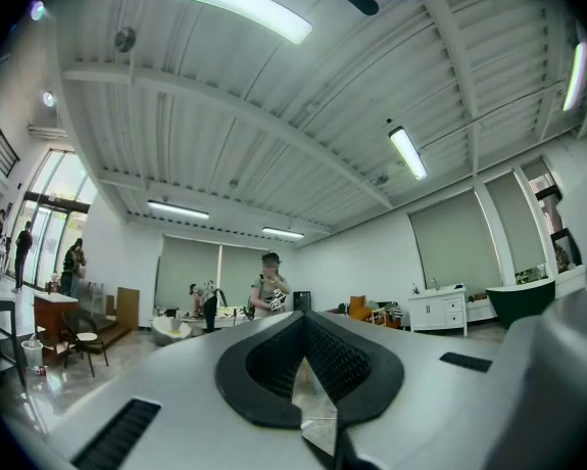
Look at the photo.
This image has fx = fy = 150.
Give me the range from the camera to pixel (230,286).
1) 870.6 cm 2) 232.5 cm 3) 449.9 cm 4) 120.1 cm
3
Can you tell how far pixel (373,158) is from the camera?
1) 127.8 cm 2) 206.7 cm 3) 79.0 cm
2
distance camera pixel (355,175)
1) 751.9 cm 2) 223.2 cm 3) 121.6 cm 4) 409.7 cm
2
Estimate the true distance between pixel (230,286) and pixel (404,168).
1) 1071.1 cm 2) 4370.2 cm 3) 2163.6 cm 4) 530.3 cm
4
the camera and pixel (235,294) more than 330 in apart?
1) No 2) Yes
1
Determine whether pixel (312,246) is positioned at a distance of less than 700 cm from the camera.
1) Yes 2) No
1
